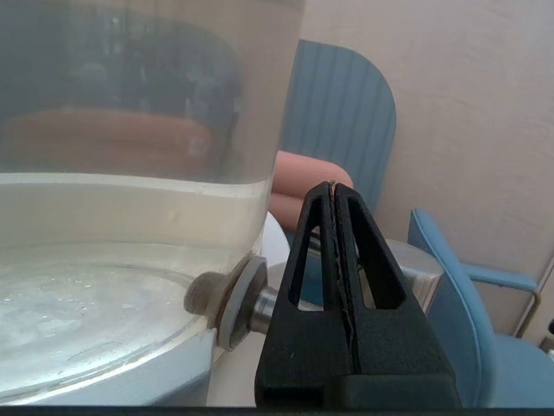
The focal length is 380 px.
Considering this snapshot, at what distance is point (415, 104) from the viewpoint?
3.025 ft

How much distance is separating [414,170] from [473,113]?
0.641 feet

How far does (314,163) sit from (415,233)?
0.34 m

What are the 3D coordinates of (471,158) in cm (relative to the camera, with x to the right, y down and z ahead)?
(50.3, -12.7, 95.0)

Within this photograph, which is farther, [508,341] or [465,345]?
[508,341]

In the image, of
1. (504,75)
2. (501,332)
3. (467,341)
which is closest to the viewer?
(467,341)

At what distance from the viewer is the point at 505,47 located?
843 mm

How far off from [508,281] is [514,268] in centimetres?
4.3

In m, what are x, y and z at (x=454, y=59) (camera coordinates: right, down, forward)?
(0.418, -0.349, 0.870)

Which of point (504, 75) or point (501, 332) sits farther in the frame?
point (501, 332)

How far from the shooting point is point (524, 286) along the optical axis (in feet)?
3.41

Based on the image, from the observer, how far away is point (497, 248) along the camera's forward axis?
1.03 meters

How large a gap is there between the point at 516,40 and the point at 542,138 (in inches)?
9.76

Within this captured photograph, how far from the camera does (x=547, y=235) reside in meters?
1.00

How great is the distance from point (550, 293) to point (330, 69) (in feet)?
2.97

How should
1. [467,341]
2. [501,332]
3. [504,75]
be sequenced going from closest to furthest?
[467,341] → [504,75] → [501,332]

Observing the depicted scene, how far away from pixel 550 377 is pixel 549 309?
20.1 cm

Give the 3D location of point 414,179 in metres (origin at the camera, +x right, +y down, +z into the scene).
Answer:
(0.369, -0.076, 0.995)

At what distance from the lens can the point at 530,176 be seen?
945mm

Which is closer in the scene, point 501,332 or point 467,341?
point 467,341

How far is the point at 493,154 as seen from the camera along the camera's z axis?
36.92 inches

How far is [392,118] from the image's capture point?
0.93m

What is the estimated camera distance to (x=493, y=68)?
0.86 m
